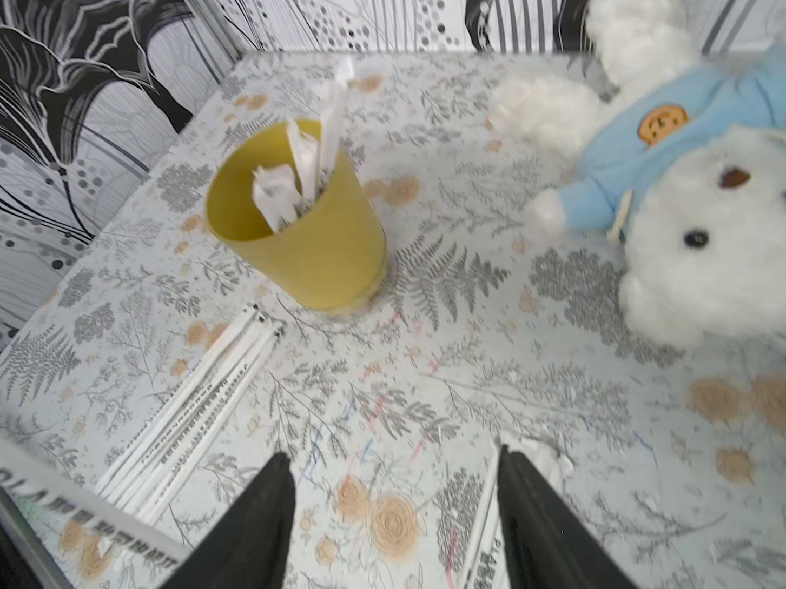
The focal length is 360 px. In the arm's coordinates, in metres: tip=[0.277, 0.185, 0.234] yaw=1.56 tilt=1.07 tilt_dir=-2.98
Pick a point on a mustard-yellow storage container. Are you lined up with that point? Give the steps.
Mustard-yellow storage container: at (298, 243)
Going straight down, the gripper lands at: (483, 505)
Error right in the picture ≈ -0.097 m
Error up in the picture ≈ 0.141 m
Picture right, in the arm's axes = (cos(yaw), sin(yaw)) = (cos(1.56), sin(1.56)) = (0.011, 1.000)
Picture up, in the arm's axes = (-sin(yaw), cos(yaw)) = (-1.000, 0.011)
Move = error right · picture right + error up · picture up = -0.097 · (0.011, 1.000) + 0.141 · (-1.000, 0.011) = (-0.142, -0.095) m
Goal = tip + move = (0.277, 0.185) + (-0.142, -0.095) = (0.135, 0.090) m
Length of the move = √((-0.142)² + (-0.095)²) = 0.171 m
Lined up (within 0.02 m)? 0.171 ≥ 0.02, so no
